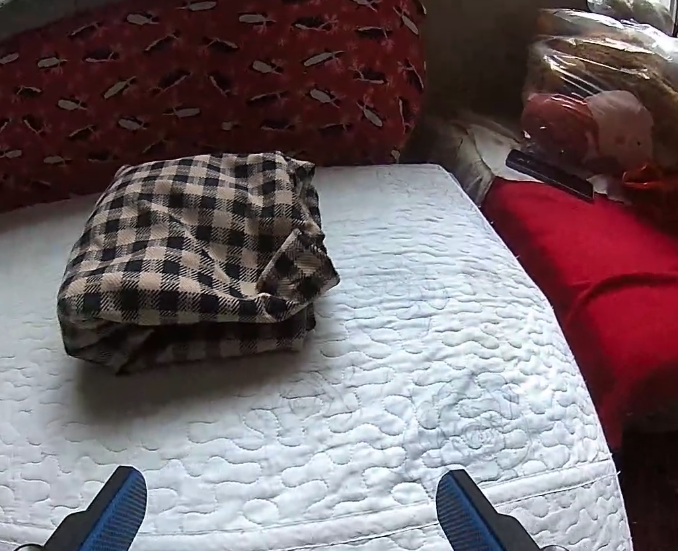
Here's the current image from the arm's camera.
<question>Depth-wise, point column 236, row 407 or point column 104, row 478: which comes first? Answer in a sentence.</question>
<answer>From the camera's viewpoint, the closer of point column 236, row 407 and point column 104, row 478 is point column 104, row 478.</answer>
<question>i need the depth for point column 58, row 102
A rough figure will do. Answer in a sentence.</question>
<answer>The camera is separated from point column 58, row 102 by 0.48 m.</answer>
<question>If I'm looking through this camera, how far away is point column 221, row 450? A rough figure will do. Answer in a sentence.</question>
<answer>From the viewpoint of this photo, point column 221, row 450 is 0.25 m away.</answer>
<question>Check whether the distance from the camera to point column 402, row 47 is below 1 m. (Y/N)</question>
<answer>Y</answer>
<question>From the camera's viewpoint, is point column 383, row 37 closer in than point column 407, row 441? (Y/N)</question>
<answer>N</answer>
